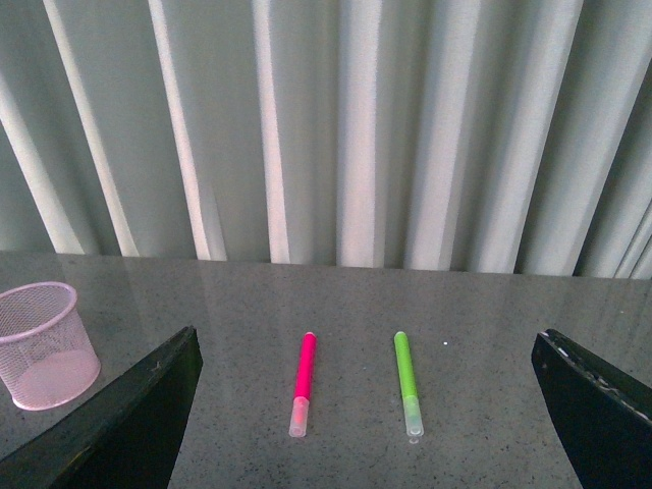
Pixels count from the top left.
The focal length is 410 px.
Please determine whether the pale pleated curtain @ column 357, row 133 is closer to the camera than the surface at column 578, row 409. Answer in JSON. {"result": false}
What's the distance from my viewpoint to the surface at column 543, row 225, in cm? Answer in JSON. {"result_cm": 59.9}
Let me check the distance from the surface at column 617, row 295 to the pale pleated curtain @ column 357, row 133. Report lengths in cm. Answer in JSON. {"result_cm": 44.2}
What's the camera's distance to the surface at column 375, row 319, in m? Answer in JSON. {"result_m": 0.534}
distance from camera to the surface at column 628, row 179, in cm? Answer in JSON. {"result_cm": 54.3}
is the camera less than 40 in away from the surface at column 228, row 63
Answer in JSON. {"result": true}
